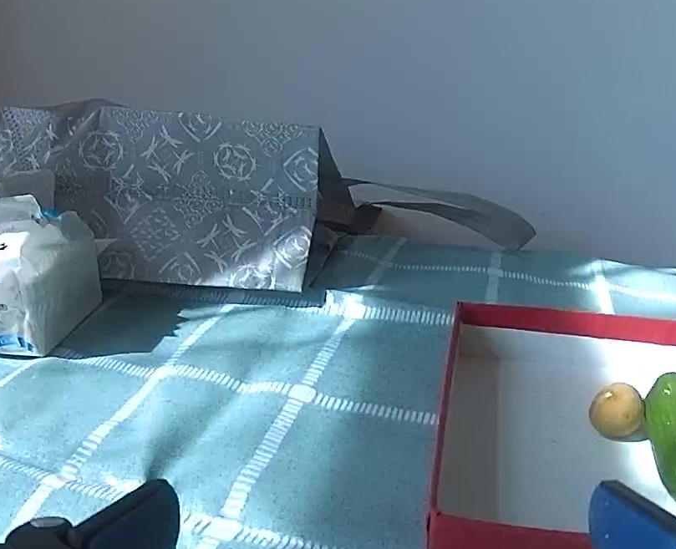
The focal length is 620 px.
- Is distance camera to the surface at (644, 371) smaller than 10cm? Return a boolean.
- false
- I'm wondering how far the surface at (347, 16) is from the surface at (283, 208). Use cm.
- approximately 33.6cm
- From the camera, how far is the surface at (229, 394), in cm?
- approximately 33.1cm
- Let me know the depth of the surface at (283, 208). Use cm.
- approximately 44.6cm
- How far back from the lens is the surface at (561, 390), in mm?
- approximately 321mm
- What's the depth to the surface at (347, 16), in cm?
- approximately 66.9cm
